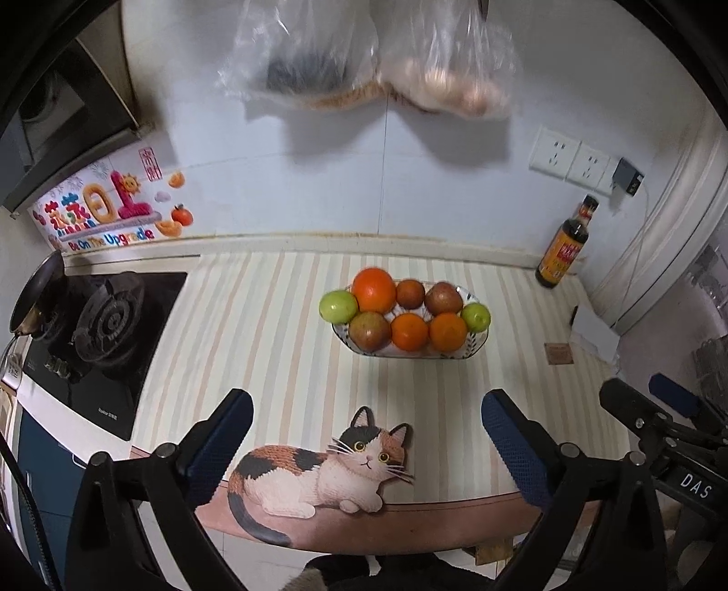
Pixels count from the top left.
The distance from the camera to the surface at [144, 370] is 0.413 meters.
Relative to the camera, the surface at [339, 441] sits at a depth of 0.379 meters.
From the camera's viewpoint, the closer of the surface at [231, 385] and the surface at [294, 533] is the surface at [294, 533].
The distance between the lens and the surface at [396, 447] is 0.376 meters.
